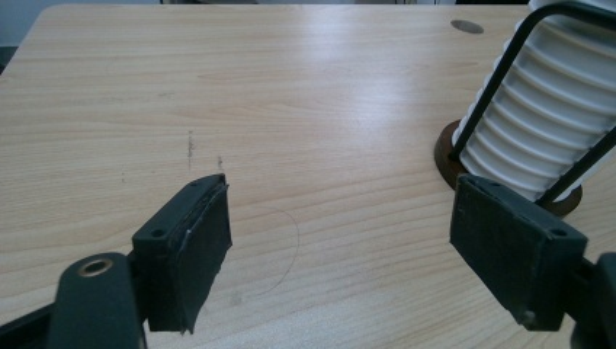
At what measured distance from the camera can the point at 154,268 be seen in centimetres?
6.5

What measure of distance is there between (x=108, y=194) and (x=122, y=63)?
167 mm

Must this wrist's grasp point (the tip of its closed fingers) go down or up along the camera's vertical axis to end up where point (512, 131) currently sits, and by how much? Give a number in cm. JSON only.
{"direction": "up", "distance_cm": 3.4}

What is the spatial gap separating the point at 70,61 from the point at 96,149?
5.37 inches

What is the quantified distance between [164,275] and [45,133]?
239 millimetres

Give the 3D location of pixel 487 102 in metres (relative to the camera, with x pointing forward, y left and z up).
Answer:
(0.200, -0.114, 0.046)

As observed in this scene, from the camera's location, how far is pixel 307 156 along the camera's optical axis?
24.2 cm

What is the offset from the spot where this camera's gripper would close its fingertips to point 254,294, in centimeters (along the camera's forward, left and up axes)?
(5.3, 3.8, -5.6)

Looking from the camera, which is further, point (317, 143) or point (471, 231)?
point (317, 143)

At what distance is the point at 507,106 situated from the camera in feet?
0.632

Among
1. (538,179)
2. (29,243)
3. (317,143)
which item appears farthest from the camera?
(317,143)

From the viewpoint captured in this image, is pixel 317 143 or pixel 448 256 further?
pixel 317 143

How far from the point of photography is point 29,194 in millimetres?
194

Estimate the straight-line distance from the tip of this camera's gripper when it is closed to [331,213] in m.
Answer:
0.097

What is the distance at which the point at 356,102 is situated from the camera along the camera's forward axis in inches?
11.76

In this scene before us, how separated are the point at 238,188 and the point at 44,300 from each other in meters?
0.115

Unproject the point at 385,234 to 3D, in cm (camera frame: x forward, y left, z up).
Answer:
(20.1, -4.9, -3.8)

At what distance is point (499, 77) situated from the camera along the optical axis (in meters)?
0.188

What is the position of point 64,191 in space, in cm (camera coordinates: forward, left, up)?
(19.8, 15.4, -1.0)

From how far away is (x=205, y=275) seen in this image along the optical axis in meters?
0.080

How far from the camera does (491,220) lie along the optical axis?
0.269ft

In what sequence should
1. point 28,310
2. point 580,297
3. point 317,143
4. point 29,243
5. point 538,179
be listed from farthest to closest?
point 317,143 → point 538,179 → point 29,243 → point 28,310 → point 580,297

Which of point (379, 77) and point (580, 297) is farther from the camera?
point (379, 77)

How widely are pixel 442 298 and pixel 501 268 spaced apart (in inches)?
4.40

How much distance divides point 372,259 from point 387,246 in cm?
1.4

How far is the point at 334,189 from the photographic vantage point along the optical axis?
0.222 meters

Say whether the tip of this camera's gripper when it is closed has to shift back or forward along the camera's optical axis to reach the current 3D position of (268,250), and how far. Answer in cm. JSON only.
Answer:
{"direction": "forward", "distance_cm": 7.2}
